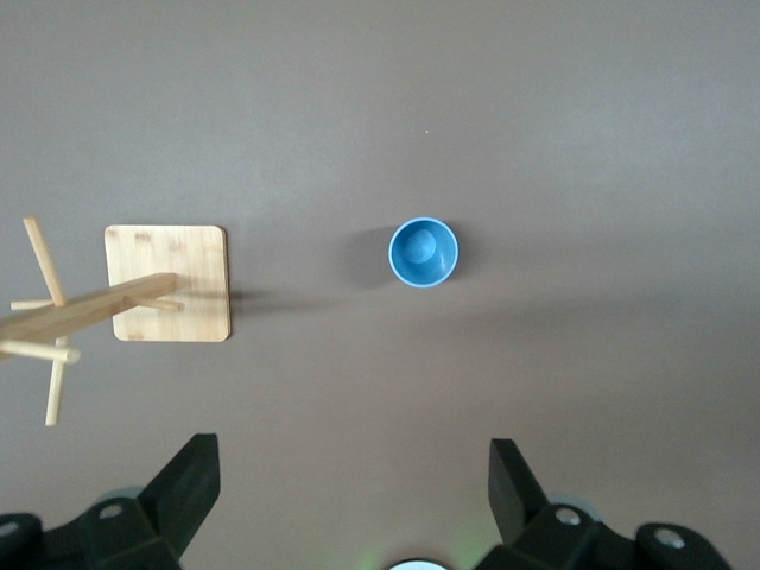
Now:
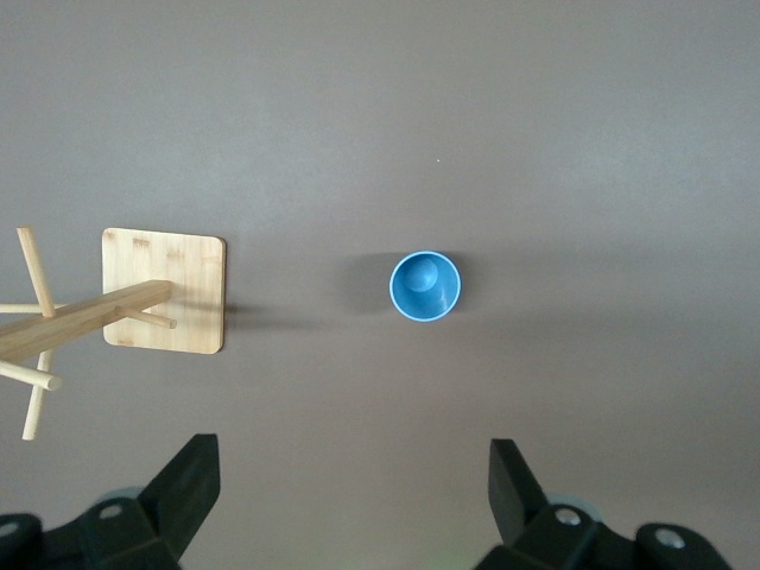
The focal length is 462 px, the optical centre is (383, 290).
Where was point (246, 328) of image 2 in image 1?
[252, 313]
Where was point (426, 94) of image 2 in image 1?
[410, 67]
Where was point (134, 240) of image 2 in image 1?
[136, 235]
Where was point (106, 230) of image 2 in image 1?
[108, 228]
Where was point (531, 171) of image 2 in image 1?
[519, 135]
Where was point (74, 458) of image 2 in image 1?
[95, 456]
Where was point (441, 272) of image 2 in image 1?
[438, 240]
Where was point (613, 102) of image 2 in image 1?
[594, 59]
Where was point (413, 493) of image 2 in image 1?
[430, 463]
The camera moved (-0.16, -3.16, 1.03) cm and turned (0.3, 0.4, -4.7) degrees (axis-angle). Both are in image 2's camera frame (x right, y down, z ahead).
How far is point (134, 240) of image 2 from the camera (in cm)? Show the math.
Same point in image 1: (136, 235)
Lens distortion: small
With the camera's turn undone = (136, 235) rotated by (-0.3, -0.4, 4.7) degrees = (137, 217)
Disparity in y = 217 − 240 = -23 px
Pixels from centre = 217 − 290 = -73 px
Depth = (focal length × move down − pixels from centre × move ahead) ÷ disparity = (462 × (-3.16) − (-73) × 1.03) ÷ (-23) = (-1459.92 − (-75.19)) ÷ (-23) = -1384.73 ÷ (-23) = 60.2 cm
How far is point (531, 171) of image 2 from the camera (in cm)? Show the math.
Same point in image 1: (519, 135)
Lens distortion: small
With the camera's turn undone = (519, 135) rotated by (-0.3, -0.4, 4.7) degrees = (527, 149)
Disparity in y = 149 − 171 = -22 px
Pixels from centre = 149 − 290 = -141 px
Depth = (focal length × move down − pixels from centre × move ahead) ÷ disparity = (462 × (-3.16) − (-141) × 1.03) ÷ (-22) = (-1459.92 − (-145.23)) ÷ (-22) = -1314.69 ÷ (-22) = 59.8 cm
